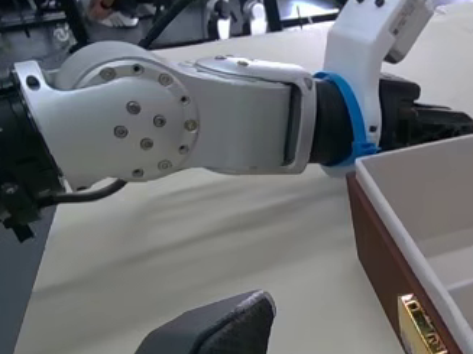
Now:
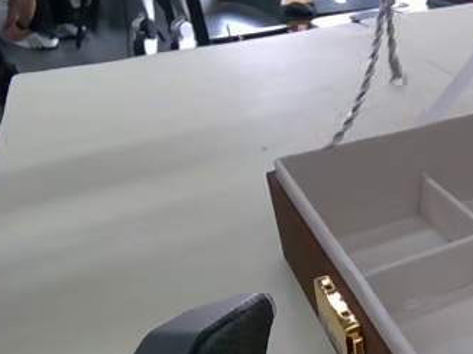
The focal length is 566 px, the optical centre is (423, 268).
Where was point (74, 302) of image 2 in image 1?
[150, 295]
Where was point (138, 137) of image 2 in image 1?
hidden
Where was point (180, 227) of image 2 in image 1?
[253, 221]
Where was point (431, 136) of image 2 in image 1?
out of view
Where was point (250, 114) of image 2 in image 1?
hidden
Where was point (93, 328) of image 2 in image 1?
hidden
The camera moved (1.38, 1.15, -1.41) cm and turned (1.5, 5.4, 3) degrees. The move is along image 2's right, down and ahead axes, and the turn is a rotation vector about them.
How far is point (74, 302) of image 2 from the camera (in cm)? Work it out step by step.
In image 1: (150, 295)
Lens distortion: small
Without the rotation = (150, 295) rotated by (-1.5, -5.4, -3) degrees = (83, 328)
Disparity in y = 328 - 302 = 26 px
Pixels from centre = 328 - 268 = 60 px
Depth = (focal length * move down - pixels from centre * move ahead) / disparity = (566 * 1.15 - 60 * (-1.41)) / 26 = (650.9 - (-84.6)) / 26 = 735.5 / 26 = 28.3 cm
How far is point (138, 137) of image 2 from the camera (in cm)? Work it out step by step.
In image 1: hidden, so can't triangulate
Estimated depth: about 44.4 cm
